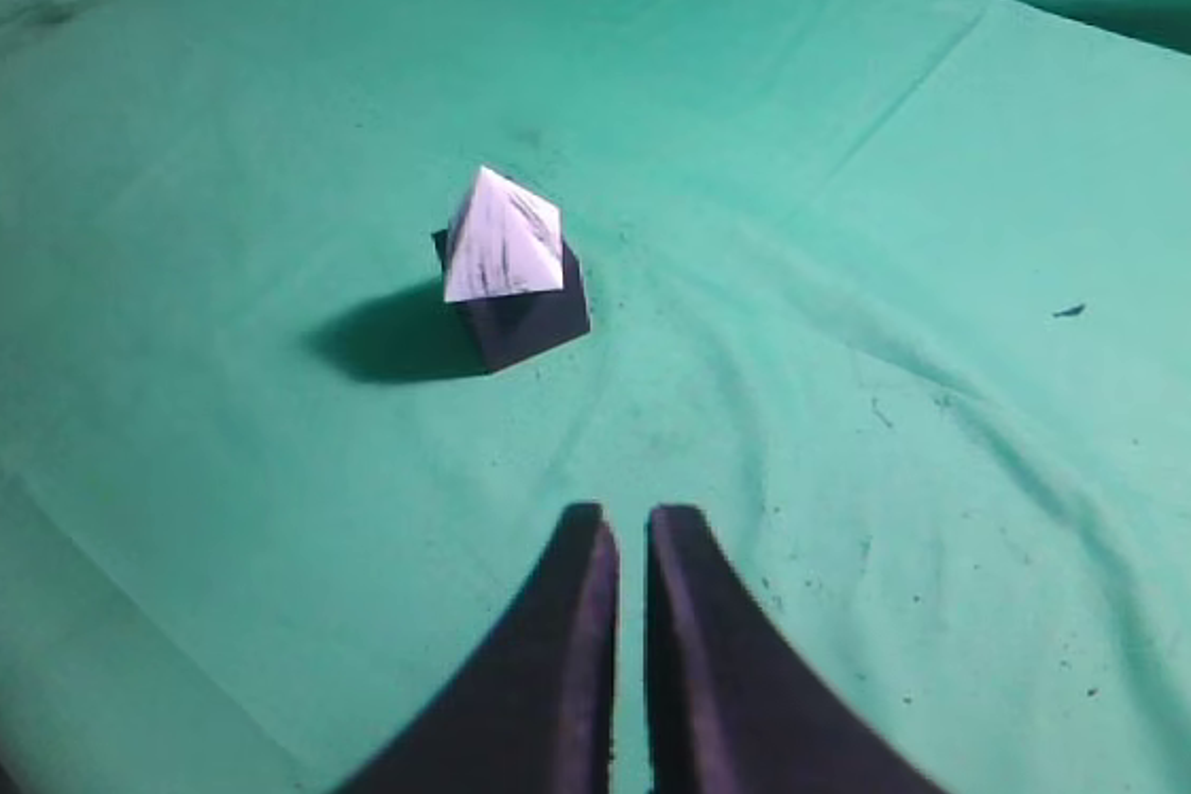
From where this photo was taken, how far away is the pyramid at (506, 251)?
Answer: 520 mm.
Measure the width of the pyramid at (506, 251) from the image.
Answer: 58 mm.
